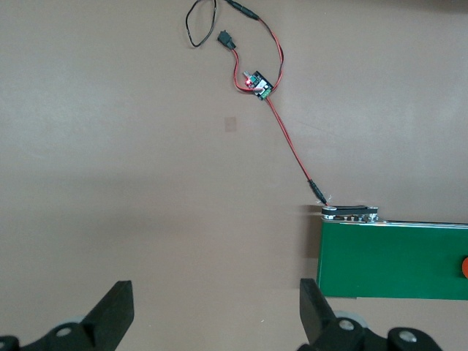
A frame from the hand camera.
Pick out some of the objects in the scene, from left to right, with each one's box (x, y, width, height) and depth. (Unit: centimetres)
1. small green circuit board: [246, 71, 27, 30]; 55.7 cm
2. green box: [317, 219, 151, 81]; 54.7 cm

